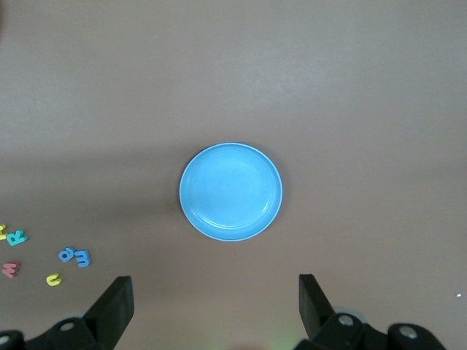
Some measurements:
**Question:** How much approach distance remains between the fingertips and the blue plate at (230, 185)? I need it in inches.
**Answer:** 15.7 in

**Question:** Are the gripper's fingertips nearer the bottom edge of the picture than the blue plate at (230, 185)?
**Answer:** yes

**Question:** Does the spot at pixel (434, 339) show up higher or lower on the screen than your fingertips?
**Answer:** lower

